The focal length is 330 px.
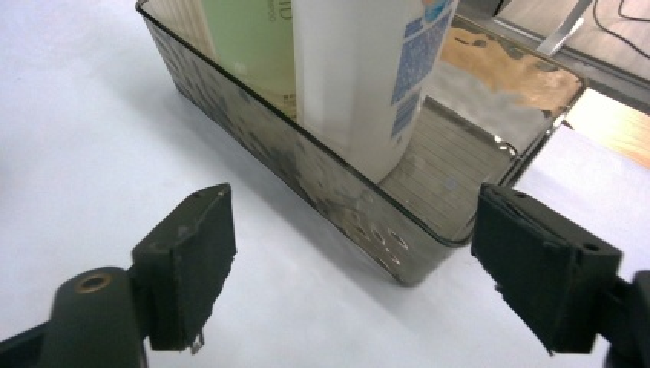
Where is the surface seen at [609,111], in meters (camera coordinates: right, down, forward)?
(0.274, -0.070, 0.318)

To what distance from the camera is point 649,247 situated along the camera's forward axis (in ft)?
0.734

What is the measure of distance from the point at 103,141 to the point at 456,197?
274 mm

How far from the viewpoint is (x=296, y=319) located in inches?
7.71

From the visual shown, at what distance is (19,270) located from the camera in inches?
8.18

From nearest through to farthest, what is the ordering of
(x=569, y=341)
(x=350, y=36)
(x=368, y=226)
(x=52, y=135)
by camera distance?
(x=569, y=341), (x=350, y=36), (x=368, y=226), (x=52, y=135)

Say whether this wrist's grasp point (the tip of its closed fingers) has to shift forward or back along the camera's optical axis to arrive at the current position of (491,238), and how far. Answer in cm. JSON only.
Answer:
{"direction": "back", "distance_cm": 2.5}

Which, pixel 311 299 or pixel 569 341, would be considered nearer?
pixel 569 341

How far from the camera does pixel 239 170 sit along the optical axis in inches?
9.80

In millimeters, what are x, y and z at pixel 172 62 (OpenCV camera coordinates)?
(-114, -91, 248)

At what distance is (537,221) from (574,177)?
8.98 inches

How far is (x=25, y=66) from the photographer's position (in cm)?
30.4

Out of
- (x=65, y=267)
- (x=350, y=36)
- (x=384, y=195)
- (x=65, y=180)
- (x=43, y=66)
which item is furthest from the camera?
(x=43, y=66)

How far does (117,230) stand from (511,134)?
0.296 metres

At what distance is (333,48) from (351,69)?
12 millimetres

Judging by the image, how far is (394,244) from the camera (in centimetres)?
17.6

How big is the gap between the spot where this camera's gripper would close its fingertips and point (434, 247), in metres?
0.058

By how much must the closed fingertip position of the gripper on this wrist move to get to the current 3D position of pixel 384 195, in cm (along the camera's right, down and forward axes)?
(1.9, -0.1, 4.1)

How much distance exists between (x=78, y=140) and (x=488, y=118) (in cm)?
32.5

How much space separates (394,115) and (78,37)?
1.105 feet

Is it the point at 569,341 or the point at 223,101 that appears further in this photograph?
the point at 223,101

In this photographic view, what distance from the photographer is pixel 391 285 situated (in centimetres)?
20.7

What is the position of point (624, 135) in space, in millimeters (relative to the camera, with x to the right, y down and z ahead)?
(274, -44, 302)

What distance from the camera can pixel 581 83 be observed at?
197mm

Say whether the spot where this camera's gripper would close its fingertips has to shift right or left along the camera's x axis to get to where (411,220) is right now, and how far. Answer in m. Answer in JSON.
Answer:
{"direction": "right", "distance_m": 0.030}

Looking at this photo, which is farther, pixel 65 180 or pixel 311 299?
pixel 65 180

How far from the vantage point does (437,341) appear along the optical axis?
19.2 cm
